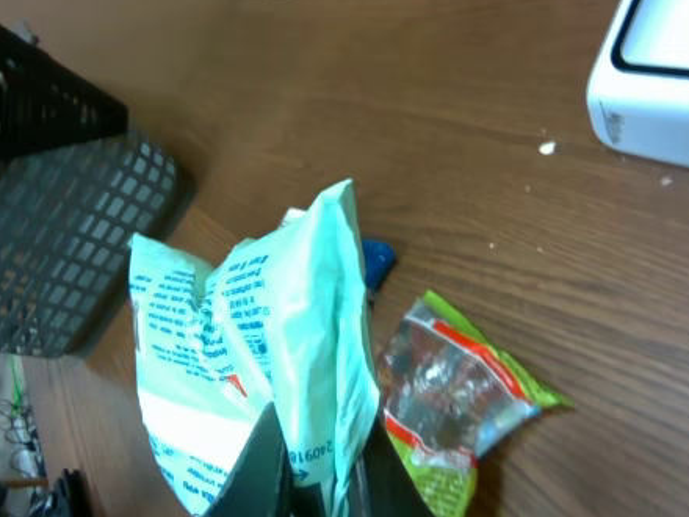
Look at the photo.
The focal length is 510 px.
Q: how far away is pixel <624, 271> from the camera in this shot
Report lengths in cm.
A: The depth is 34 centimetres.
Q: Can you tell how far pixel <617, 196> is from the camera? Report lengths in cm.
A: Approximately 36 centimetres.
Q: How far away does pixel <370, 212> sit from the point where this was shot? Report lengths in cm.
A: That's 50 centimetres.
Q: Need depth of pixel <370, 256> from the camera. Report lengths in cm.
A: It's roughly 45 centimetres from the lens.
Q: Need the farther of pixel <90, 395> and pixel <169, 60> from the camera.
A: Pixel <169, 60> is the farther one.
